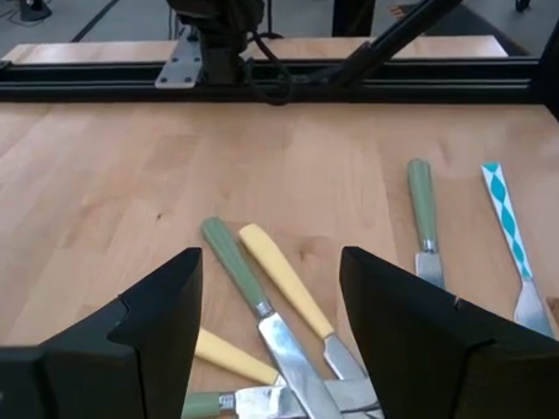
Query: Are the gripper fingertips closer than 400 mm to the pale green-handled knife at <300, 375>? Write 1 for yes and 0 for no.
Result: 1
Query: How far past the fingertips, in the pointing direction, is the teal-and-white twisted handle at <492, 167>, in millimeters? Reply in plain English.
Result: About 256 mm along the axis.
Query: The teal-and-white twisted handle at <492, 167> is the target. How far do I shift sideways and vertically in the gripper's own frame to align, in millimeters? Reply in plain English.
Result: Shift 225 mm right and 39 mm down.
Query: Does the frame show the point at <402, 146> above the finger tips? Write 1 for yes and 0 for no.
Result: 1.
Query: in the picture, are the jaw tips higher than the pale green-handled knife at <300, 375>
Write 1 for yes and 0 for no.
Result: 1.
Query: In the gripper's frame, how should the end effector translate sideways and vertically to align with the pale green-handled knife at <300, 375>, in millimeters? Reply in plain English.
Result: You'd move 30 mm right and 125 mm down.
